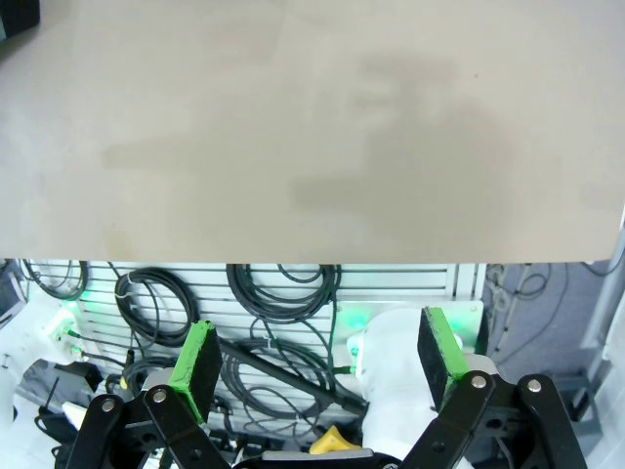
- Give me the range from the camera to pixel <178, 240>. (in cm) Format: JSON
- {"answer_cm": 38.3}
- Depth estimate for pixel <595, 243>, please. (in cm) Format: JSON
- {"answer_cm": 29.4}
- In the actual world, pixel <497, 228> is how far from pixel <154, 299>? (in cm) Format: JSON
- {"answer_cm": 57.8}
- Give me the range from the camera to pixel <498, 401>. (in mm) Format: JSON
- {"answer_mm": 84}
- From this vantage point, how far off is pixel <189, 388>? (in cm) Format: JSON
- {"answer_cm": 9.6}
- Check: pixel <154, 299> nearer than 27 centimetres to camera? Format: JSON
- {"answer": false}
